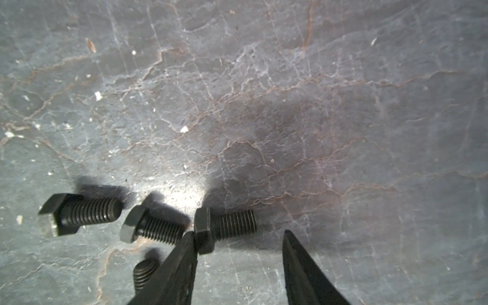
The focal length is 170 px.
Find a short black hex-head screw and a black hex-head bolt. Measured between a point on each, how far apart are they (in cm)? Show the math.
Short black hex-head screw: pixel (216, 227), depth ≈ 9.4 cm
Black hex-head bolt: pixel (141, 225), depth ≈ 9.6 cm
Difference across the image ≈ 4.3 cm
Depth difference = 9.6 - 9.4 = 0.2 cm
Total distance = √(difference across the image² + depth difference²) = √(4.3² + 0.2²) = 4.3 cm
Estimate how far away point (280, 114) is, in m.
0.095
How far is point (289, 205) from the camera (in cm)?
10.4
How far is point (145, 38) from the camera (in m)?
0.092
